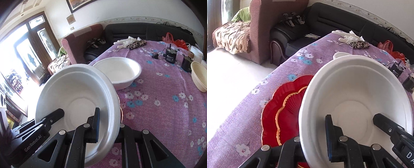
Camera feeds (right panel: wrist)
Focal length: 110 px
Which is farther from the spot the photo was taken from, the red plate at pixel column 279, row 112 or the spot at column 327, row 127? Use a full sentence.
Between the spot at column 327, row 127 and the red plate at pixel column 279, row 112, the one that lies farther from the camera is the red plate at pixel column 279, row 112.

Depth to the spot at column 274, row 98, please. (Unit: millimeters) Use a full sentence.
Along the camera's viewing axis, the spot at column 274, row 98 is 164 millimeters out.

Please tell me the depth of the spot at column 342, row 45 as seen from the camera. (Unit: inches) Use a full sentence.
The z-distance from the camera to the spot at column 342, row 45 is 18.0 inches.

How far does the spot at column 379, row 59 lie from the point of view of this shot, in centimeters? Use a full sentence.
From the lens, the spot at column 379, row 59 is about 47.4 centimeters away.

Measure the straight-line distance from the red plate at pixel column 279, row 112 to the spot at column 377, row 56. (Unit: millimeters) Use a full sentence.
From the red plate at pixel column 279, row 112 to the spot at column 377, row 56 it is 558 millimeters.

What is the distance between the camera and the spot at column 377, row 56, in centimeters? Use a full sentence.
The distance from the camera to the spot at column 377, row 56 is 48.5 centimeters.

